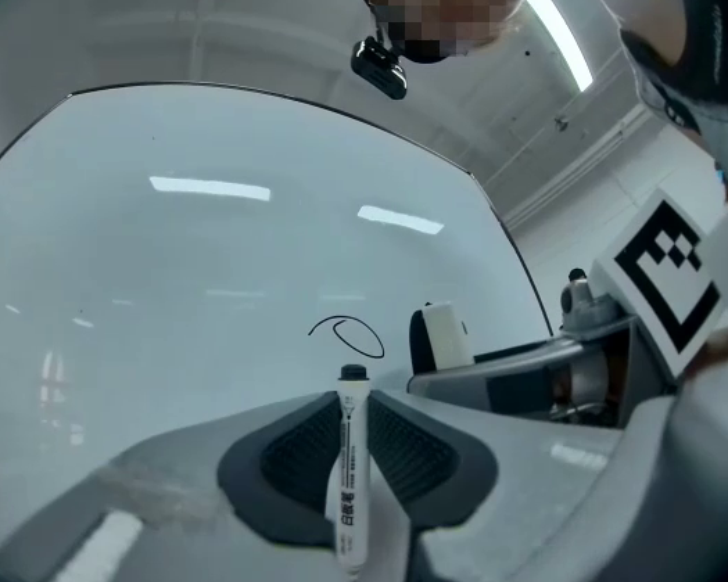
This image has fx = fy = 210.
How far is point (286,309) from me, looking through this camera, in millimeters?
about 169 millimeters
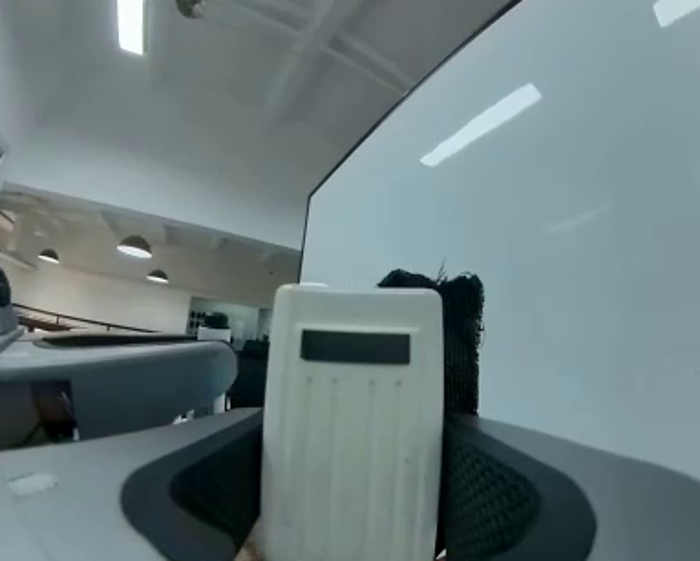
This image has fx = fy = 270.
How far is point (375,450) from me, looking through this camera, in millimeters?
about 70 millimeters
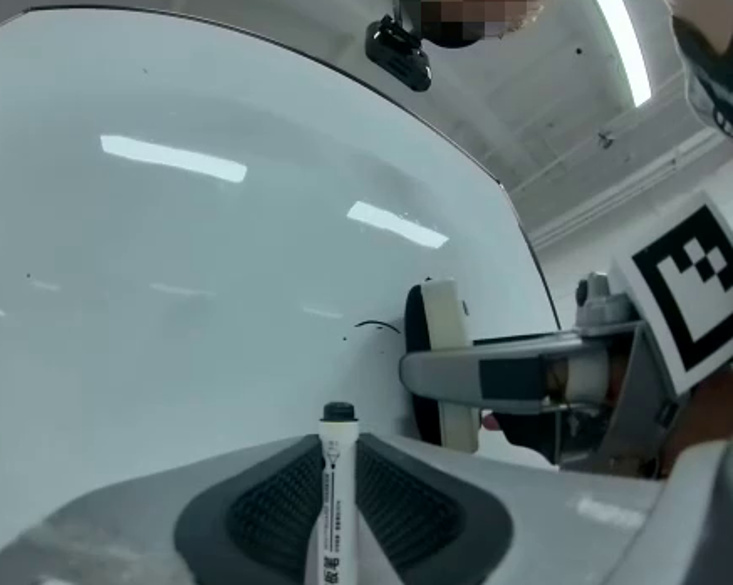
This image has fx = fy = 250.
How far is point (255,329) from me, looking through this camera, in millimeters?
about 135 millimeters
